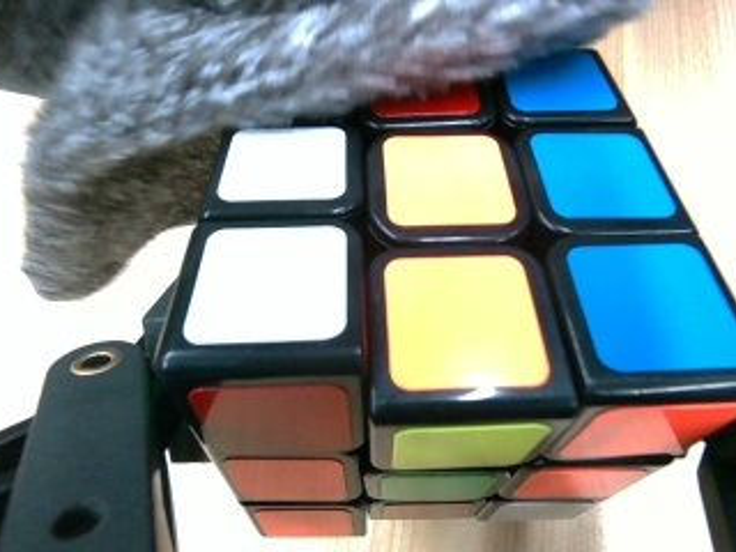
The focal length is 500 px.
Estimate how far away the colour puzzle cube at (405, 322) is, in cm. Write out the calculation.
Actual span ≈ 6.9 cm
Opposite edges: (163, 380), (707, 251)
Apparent span = √((707 - 163)² + (380 - 251)²) = 559 px
Distance = focal length · actual span / apparent span = 500 · 6.9 / 559 = 6.2 cm
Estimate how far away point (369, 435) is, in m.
0.065
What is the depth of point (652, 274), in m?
0.062
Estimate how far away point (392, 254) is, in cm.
6.5
